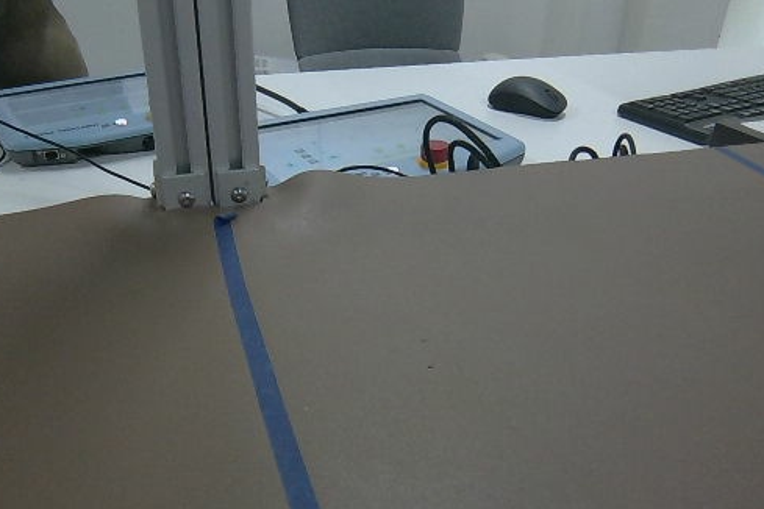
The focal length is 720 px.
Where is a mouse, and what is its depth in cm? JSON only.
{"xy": [521, 94], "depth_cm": 95.0}
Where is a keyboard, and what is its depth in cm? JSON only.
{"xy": [688, 116], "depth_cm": 90.4}
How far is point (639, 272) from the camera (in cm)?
40.2
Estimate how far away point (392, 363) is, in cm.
32.8
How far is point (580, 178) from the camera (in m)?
0.512
